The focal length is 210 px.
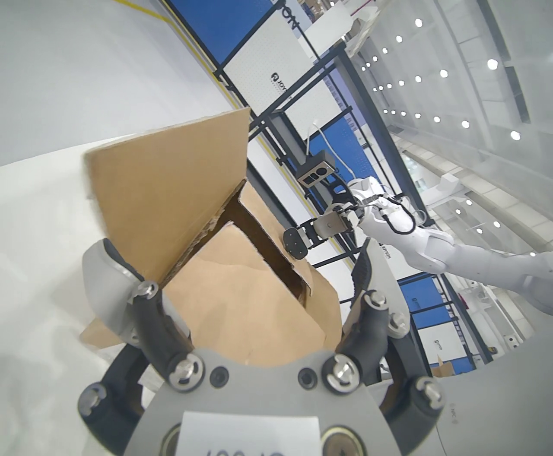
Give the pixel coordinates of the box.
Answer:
(172,185)

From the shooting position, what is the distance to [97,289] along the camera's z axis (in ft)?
0.245

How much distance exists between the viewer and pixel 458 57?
3322 mm

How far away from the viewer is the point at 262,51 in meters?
2.396

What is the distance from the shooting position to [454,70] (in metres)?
3.543

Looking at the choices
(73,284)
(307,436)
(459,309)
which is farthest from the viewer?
(459,309)

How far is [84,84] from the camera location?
111.3 centimetres

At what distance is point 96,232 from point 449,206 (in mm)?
6582

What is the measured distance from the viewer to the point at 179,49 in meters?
2.206

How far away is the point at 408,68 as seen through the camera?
4379 mm

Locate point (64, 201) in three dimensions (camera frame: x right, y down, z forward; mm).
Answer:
(-290, -45, 284)

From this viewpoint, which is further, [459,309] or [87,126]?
[459,309]

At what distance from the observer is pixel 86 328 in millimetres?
245

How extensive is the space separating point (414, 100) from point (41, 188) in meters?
6.739

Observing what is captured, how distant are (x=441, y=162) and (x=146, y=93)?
6173 mm

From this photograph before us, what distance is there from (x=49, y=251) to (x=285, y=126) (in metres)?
1.029

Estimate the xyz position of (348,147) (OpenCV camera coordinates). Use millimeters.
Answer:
(1132, -1129, 2752)

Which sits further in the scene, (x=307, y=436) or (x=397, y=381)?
(x=397, y=381)
